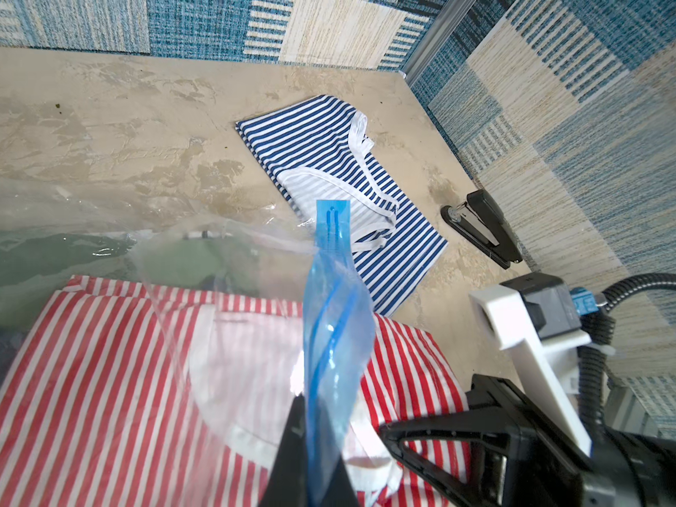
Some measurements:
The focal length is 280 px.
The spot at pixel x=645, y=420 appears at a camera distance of 54 cm.
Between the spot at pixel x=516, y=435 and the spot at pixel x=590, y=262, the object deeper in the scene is the spot at pixel x=590, y=262.
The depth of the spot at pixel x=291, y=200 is 36 cm.
